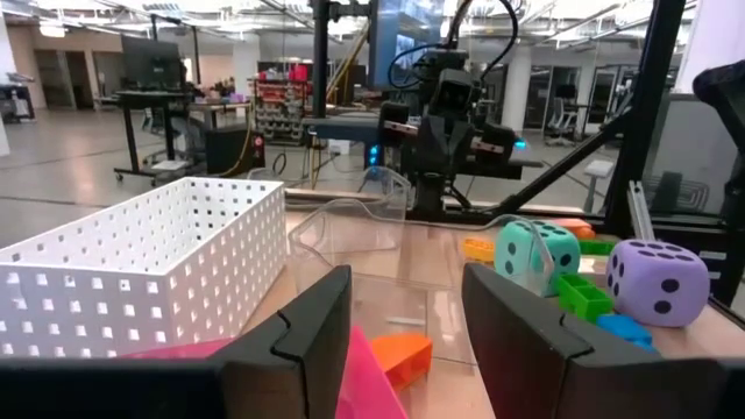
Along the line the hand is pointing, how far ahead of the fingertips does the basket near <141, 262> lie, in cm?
29.7 cm
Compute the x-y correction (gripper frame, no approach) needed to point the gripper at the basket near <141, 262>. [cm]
left 28.7 cm, then down 15.0 cm
